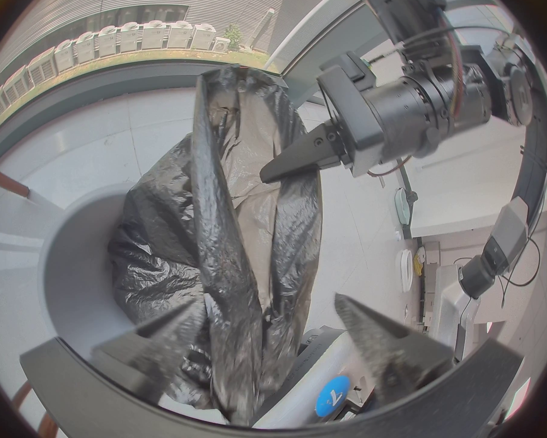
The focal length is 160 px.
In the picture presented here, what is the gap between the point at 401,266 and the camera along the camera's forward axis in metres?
1.32

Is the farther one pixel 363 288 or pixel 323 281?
pixel 363 288

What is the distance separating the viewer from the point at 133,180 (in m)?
0.27

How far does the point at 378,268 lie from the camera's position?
3.026ft

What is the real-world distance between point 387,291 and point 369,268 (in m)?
0.46

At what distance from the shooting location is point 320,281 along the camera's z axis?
1.810ft

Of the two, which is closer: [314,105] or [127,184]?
[127,184]

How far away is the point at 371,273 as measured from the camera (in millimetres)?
848

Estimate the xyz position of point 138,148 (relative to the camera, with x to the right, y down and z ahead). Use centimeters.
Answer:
(-31.8, -16.7, 27.6)

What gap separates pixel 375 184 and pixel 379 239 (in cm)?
43.1

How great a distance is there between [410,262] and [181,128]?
2.29 metres

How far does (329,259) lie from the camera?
0.60m

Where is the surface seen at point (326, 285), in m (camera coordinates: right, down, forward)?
(0.207, 0.258, 0.568)

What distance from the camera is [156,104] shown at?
305 mm

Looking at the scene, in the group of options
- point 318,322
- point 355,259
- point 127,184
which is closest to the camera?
point 127,184

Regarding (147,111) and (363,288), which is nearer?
(147,111)

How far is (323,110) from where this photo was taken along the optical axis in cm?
83.9

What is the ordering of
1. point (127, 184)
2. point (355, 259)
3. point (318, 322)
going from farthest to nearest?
point (355, 259) > point (318, 322) > point (127, 184)

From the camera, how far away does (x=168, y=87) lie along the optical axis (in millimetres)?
325

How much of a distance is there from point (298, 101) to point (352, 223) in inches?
25.63

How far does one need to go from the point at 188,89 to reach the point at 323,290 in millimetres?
842

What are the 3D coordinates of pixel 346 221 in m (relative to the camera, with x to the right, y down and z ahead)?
(0.354, 0.011, 0.728)

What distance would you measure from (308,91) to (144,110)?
627 mm
